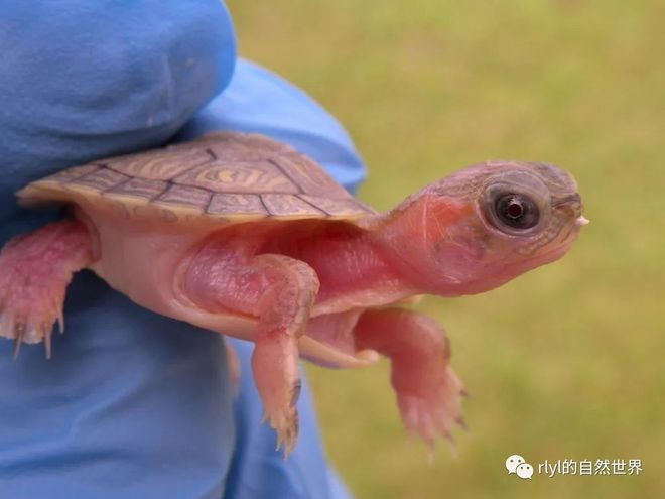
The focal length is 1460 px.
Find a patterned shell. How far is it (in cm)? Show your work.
Position in the image: (206, 183)
Opposite edges: (18, 193), (372, 211)
Apparent size = √((372 − 18)² + (211 − 193)²) = 354 px
Physical size ≈ 2.6 cm
Distance from the camera = focal length × physical size ÷ apparent size = 1460 × 2.6 ÷ 354 = 10.7 cm
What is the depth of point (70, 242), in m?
0.111
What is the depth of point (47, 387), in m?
0.114
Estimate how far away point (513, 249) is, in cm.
9.7
